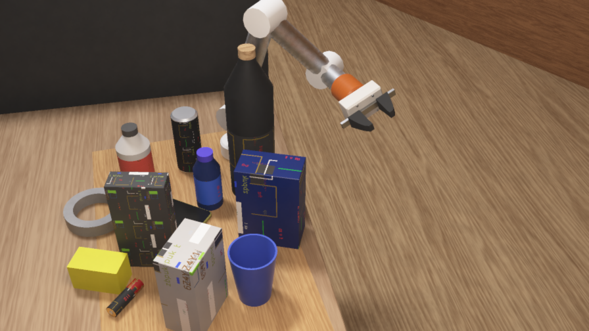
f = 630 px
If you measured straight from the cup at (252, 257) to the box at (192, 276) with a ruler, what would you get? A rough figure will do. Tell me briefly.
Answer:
0.17 m or so.
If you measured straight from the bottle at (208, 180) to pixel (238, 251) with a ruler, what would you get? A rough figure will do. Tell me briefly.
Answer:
0.19 m or so.
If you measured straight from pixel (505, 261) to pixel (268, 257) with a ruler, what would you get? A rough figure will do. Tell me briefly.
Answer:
1.46 m or so.
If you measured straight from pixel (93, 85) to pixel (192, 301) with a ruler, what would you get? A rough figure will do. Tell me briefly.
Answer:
0.78 m or so.
